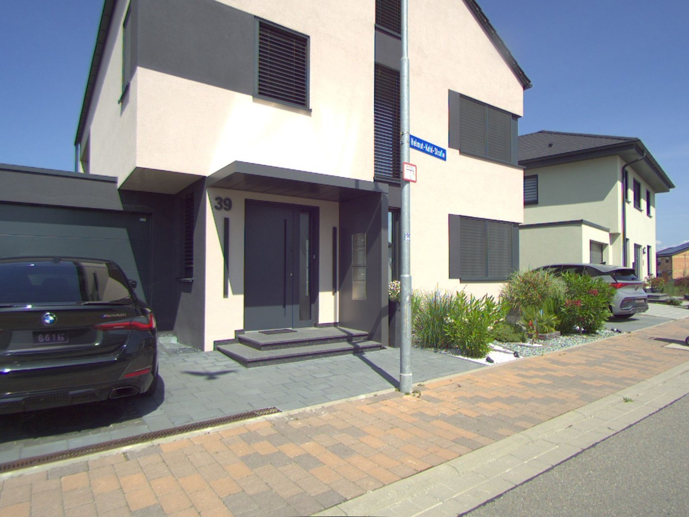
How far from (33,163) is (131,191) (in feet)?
4.99

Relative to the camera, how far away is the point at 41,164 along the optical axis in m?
7.06

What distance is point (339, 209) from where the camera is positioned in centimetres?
813

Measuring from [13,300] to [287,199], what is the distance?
4698 millimetres

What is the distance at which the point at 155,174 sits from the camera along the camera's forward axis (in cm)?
692

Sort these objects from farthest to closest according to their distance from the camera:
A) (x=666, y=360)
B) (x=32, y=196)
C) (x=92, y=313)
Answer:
(x=32, y=196), (x=666, y=360), (x=92, y=313)

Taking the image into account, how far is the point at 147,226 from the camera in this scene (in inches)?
323

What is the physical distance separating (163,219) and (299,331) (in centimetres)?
347

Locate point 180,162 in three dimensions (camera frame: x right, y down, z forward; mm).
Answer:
(-2530, -1424, 6524)

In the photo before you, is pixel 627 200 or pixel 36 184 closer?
pixel 36 184

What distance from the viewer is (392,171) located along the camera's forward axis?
932cm

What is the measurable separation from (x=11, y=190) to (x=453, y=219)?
8687 millimetres

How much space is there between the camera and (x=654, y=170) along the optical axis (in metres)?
21.1

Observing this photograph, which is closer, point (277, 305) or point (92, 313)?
point (92, 313)

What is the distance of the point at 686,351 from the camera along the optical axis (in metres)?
7.28

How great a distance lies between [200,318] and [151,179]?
2534mm

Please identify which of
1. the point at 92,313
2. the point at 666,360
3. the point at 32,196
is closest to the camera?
the point at 92,313

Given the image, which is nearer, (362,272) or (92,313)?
(92,313)

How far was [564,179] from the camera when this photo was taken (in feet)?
59.9

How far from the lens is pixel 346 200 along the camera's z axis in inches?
318

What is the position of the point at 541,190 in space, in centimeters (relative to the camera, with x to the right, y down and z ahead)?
(871, -291, 1886)

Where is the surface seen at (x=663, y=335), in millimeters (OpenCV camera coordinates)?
(6562, 1526, 8779)

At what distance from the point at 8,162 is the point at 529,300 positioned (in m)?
9.31
